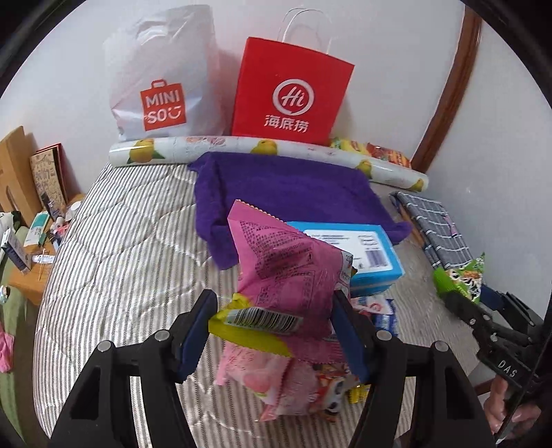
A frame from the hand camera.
Quick check: how far is pixel (262, 104) from pixel (395, 265)?
[A] 8.0 inches [B] 15.0 inches [C] 28.3 inches
Answer: B
What is the distance between the camera and pixel (220, 172)?
[A] 8.4 inches [B] 14.4 inches [C] 4.9 inches
Answer: B
Is pixel (436, 324) or is pixel (440, 261) the farther one from the camera?
[A] pixel (436, 324) [B] pixel (440, 261)
Answer: B
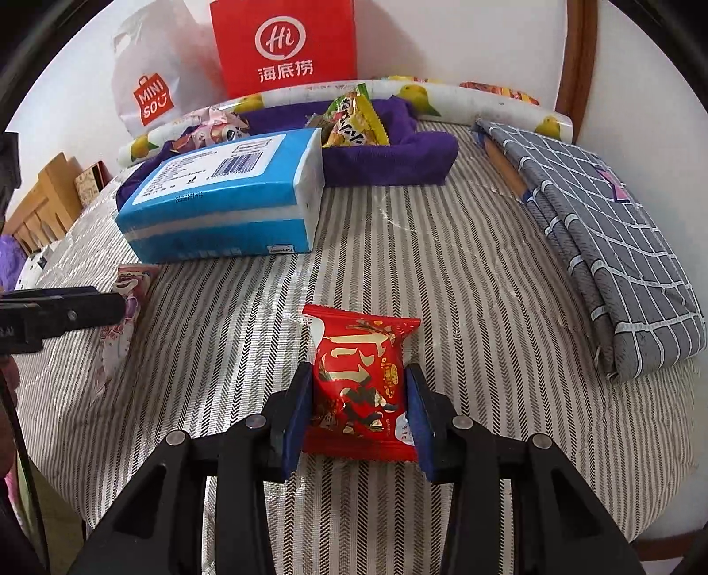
Quick check: how far is pixel (405, 90) from pixel (312, 456)?
[A] 17.0 inches [B] 35.5 inches [C] 74.4 inches
Answer: A
What is the distance between the camera and pixel (165, 230)?
[A] 3.4 inches [B] 6.0 inches [C] 1.9 inches
Answer: B
Is pixel (312, 456) or is pixel (405, 90) the farther one from the camera?
[A] pixel (405, 90) [B] pixel (312, 456)
Answer: A
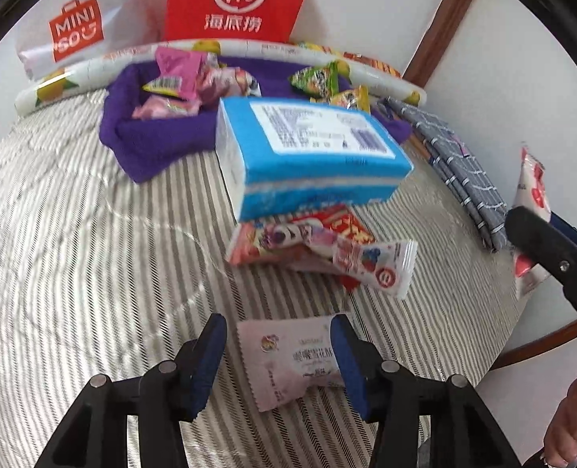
Quick check: how far is pixel (403, 322) from pixel (365, 277)?
[A] 2.5 inches [B] 1.4 inches [C] 0.8 inches
Answer: A
What is the distance between the camera and pixel (208, 257)?
[A] 6.1 inches [B] 10.9 inches
Answer: A
Is pixel (357, 398) or is pixel (427, 362) the farther one from the camera?
[A] pixel (357, 398) [B] pixel (427, 362)
Answer: B
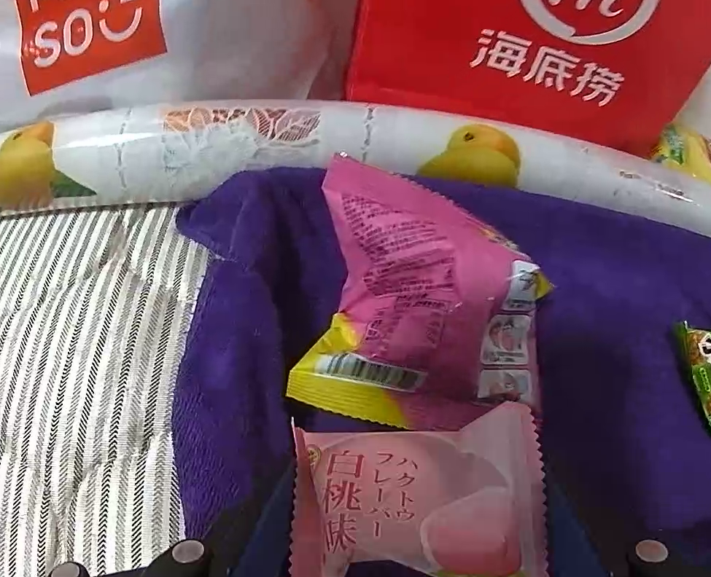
Quick check: how far is pixel (435, 202) from pixel (491, 373)?
[A] 5.1 inches [B] 2.7 inches [C] 9.4 inches
Answer: B
What is the distance between the camera and pixel (491, 373)?
[A] 6.3 inches [B] 13.0 inches
Answer: A
Is pixel (75, 534) or is pixel (103, 188) the farther one from the camera?
[A] pixel (103, 188) [B] pixel (75, 534)
Answer: A
